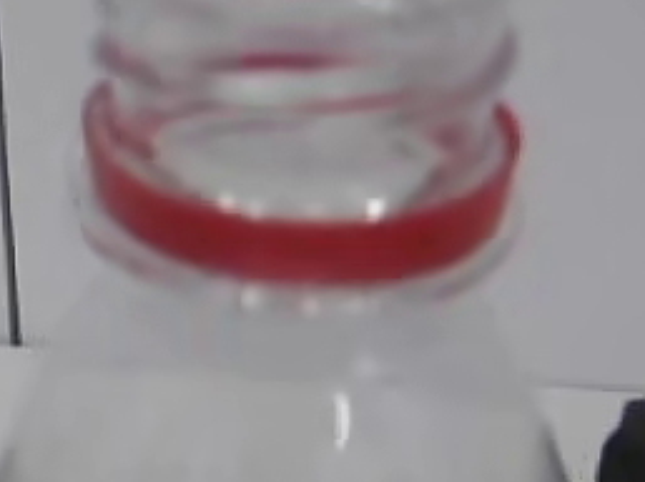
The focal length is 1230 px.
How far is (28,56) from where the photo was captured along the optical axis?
0.378m

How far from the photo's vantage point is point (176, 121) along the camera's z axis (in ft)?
1.305

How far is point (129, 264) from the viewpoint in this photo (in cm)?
42.0

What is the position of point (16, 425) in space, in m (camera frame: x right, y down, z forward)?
(-0.100, 0.060, 0.400)

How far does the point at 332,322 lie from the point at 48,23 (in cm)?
13.6

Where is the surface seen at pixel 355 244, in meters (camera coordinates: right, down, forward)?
(0.011, 0.001, 0.413)

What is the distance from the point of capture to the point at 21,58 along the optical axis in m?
0.379

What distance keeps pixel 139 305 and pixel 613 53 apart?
177mm

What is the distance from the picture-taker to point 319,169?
40.6 centimetres

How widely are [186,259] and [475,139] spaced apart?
4.17 inches

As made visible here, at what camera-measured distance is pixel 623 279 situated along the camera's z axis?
404 mm

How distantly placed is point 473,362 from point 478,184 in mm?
63

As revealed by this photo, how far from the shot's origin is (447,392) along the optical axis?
0.412 metres

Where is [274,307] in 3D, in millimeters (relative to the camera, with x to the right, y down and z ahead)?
(-16, 23, 418)

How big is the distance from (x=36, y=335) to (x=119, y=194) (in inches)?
2.51

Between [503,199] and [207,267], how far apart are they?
102 millimetres

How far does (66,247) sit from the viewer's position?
1.356 feet

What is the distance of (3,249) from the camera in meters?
0.414
